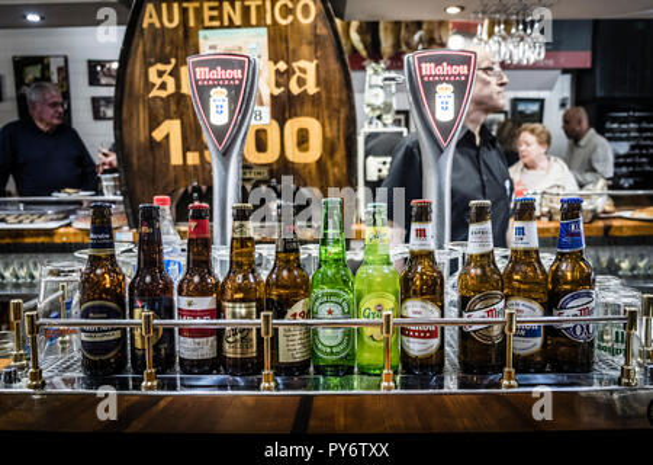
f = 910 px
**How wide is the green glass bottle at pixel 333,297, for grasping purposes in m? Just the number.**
0.06

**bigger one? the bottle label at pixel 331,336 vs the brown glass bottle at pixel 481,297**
brown glass bottle

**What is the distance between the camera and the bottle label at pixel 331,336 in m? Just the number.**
1.28

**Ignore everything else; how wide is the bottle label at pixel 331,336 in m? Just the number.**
0.05

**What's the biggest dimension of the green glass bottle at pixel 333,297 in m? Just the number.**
0.25

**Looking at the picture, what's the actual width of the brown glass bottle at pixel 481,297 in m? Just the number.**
0.06

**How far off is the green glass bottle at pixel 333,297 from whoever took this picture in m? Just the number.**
1.29

